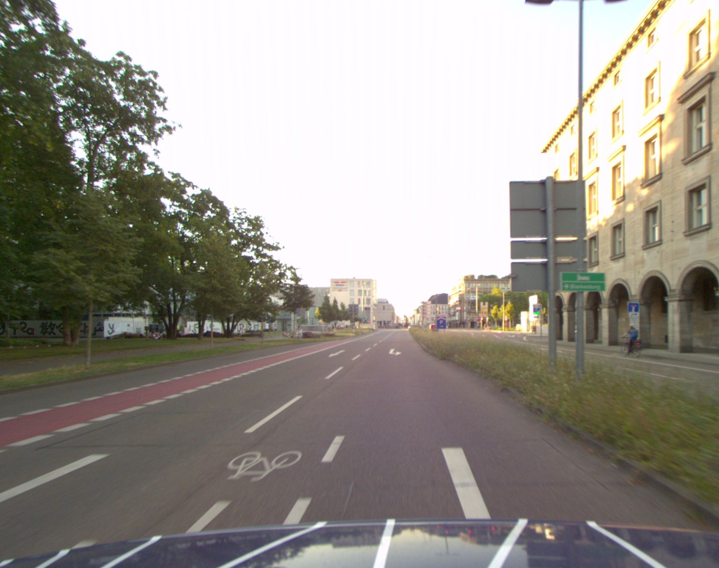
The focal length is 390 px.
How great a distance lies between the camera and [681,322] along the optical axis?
1958cm

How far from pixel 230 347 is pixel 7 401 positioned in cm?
1984

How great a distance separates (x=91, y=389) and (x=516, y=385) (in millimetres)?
12020

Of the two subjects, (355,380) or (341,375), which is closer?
(355,380)

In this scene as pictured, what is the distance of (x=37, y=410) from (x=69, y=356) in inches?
521

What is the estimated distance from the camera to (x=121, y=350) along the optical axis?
24.1m

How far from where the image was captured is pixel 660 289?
2641 cm

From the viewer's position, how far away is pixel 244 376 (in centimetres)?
1376

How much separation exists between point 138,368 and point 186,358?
4.07 m

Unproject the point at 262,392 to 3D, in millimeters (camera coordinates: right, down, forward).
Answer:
(-2519, 2893, 10349)

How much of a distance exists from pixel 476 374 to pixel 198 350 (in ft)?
65.6

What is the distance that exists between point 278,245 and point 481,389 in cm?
3975

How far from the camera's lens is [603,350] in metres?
24.4

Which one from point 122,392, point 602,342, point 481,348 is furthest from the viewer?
point 602,342

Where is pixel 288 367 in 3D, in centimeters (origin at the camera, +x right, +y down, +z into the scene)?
(-285, 349, 1609)

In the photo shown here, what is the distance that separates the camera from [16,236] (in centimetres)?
2227

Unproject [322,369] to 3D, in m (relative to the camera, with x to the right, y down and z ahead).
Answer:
(-1.36, 3.34, 14.97)

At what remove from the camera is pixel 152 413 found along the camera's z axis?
8.28 meters

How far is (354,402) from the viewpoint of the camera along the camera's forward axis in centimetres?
835

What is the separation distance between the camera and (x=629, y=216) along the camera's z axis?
2511 centimetres

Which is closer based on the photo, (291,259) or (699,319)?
(699,319)

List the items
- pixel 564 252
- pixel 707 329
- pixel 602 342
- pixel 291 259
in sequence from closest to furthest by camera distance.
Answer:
pixel 564 252 → pixel 707 329 → pixel 602 342 → pixel 291 259

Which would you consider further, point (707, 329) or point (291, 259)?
point (291, 259)
